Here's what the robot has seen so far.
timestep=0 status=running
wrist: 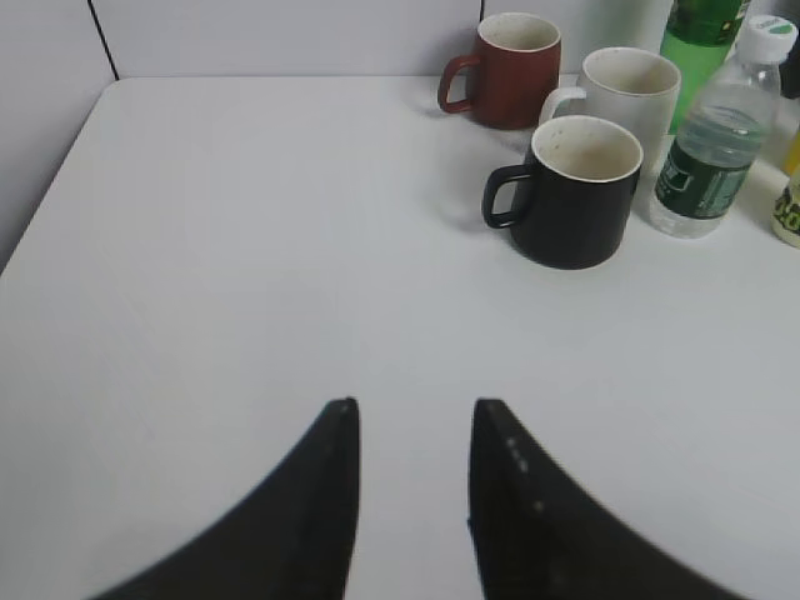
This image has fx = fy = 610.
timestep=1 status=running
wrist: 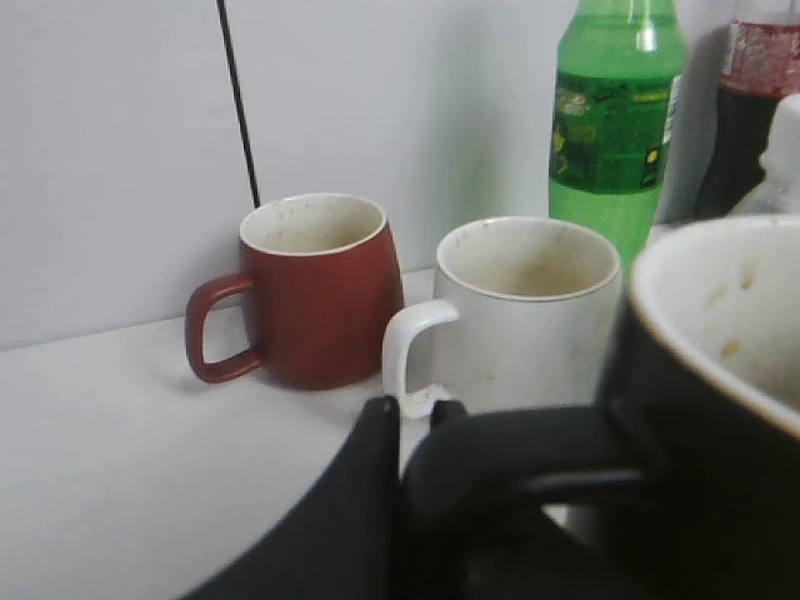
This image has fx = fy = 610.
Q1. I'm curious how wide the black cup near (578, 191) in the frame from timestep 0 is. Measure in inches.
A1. roughly 4.0in

